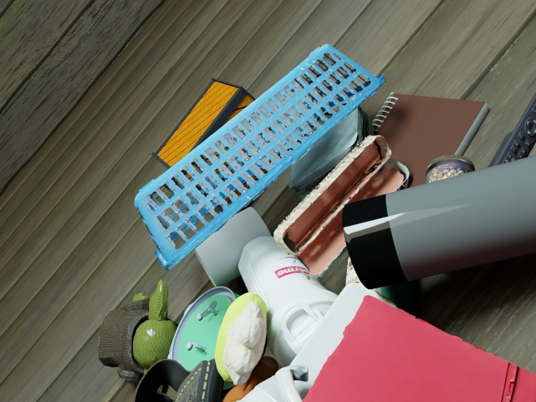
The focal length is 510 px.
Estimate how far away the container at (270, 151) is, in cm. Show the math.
Opposite edges: (149, 234), (355, 62)
True span ≈ 37.1 cm
Span in pixels = √((355 - 149)² + (234 - 62)²) = 268 px
Distance from the camera = focal length · true span / span in pixels = 510 · 37.1 / 268 = 70.6 cm
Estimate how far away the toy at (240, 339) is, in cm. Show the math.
Opposite edges: (254, 293), (234, 385)
True span ≈ 9.4 cm
Span in pixels = √((254 - 234)² + (385 - 293)²) = 94 px
Distance from the camera = focal length · true span / span in pixels = 510 · 9.4 / 94 = 51.0 cm
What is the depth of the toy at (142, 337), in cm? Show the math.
Opposite edges: (98, 358), (168, 296)
True span ≈ 14.1 cm
Span in pixels = √((168 - 98)² + (358 - 296)²) = 94 px
Distance from the camera = focal length · true span / span in pixels = 510 · 14.1 / 94 = 76.5 cm
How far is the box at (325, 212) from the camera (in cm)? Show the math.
Opposite edges: (388, 143), (287, 252)
True span ≈ 17.2 cm
Span in pixels = √((388 - 287)² + (252 - 143)²) = 149 px
Distance from the camera = focal length · true span / span in pixels = 510 · 17.2 / 149 = 58.9 cm
